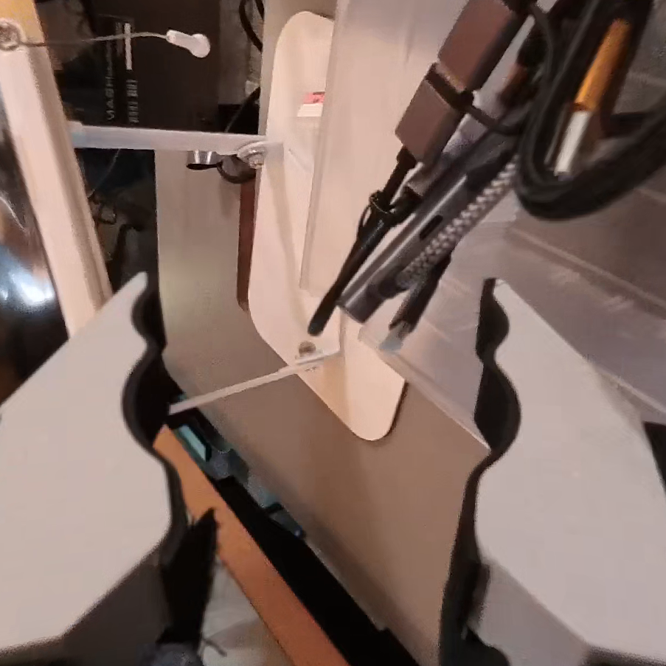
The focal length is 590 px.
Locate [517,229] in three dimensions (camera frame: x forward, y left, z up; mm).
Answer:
(263, -80, 46)

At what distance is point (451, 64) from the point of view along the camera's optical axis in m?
0.156

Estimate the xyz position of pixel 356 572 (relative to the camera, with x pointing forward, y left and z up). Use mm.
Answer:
(436, -16, -176)

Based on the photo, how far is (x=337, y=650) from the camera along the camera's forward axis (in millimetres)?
403

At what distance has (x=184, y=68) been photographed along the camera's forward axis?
464 mm

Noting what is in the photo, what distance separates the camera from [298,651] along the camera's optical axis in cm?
39.9

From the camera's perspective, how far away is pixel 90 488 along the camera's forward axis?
3.05 inches

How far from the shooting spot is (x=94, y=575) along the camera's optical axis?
6.7 cm

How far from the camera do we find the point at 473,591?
0.236 feet

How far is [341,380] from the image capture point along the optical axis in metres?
0.389

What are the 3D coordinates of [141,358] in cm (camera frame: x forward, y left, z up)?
(10.1, 3.3, -0.4)

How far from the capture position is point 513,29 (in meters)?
0.143
